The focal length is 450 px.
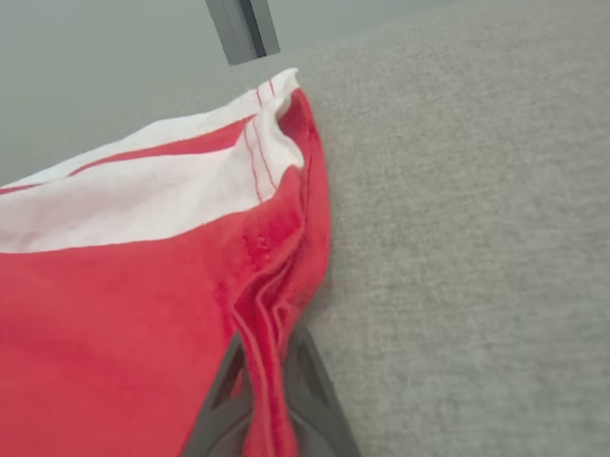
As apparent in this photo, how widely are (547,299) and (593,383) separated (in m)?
0.020

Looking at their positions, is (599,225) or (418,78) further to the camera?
(418,78)

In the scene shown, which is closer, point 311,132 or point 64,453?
point 64,453

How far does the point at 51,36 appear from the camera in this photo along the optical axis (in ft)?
1.870

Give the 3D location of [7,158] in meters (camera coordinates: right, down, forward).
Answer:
(-0.163, -0.039, 0.242)

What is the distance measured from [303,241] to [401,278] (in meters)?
0.025

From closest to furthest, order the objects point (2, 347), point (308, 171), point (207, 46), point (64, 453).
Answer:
point (64, 453), point (2, 347), point (308, 171), point (207, 46)

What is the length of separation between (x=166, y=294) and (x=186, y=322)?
1.3cm

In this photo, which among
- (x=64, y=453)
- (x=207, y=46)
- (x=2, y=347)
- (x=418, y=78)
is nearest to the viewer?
(x=64, y=453)

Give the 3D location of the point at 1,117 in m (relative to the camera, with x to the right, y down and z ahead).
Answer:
(-0.436, -0.161, 0.639)

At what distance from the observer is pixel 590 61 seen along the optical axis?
0.162m

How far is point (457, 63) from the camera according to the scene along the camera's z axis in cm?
18.5

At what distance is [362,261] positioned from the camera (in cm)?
11.5

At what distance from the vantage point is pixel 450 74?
179 millimetres

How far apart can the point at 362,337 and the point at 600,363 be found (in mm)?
44

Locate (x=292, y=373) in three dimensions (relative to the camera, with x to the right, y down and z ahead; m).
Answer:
(-0.002, 0.026, 0.080)

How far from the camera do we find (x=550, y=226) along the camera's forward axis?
0.110m

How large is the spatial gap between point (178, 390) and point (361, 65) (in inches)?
6.48

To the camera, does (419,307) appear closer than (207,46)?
Yes

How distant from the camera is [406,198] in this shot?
0.425 ft

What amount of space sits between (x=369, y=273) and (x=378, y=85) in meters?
0.100

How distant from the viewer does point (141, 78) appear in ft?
1.994

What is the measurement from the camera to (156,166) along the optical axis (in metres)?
0.154
